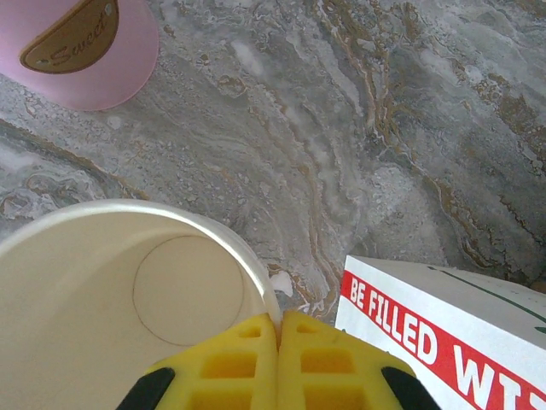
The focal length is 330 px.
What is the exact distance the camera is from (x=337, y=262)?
0.268m

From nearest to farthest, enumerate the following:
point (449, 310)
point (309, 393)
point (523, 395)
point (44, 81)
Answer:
point (309, 393) → point (523, 395) → point (449, 310) → point (44, 81)

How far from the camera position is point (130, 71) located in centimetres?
22.6

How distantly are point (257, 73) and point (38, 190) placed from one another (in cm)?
19.0

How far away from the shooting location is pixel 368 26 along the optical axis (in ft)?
0.882

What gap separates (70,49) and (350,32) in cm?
20.2

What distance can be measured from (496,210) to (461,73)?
0.118 meters

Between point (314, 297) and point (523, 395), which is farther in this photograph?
point (314, 297)

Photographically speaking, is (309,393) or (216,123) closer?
(309,393)

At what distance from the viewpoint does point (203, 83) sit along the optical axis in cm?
25.9

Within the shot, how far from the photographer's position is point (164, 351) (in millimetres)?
151

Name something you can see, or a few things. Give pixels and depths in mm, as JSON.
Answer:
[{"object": "top cup", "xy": [102, 282], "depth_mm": 127}]

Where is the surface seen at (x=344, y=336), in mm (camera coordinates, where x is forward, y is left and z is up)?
(76, -16, -30)

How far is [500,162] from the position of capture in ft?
0.911

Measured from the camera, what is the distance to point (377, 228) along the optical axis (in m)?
0.270

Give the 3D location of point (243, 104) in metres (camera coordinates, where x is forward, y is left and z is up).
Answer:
(0.262, 0.024, 0.079)

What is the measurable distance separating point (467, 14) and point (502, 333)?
27.6cm

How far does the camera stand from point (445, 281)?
0.623 ft
